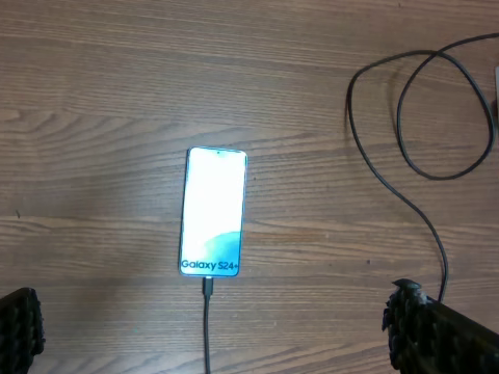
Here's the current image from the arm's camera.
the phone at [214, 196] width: 7 cm.
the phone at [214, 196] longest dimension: 16 cm.
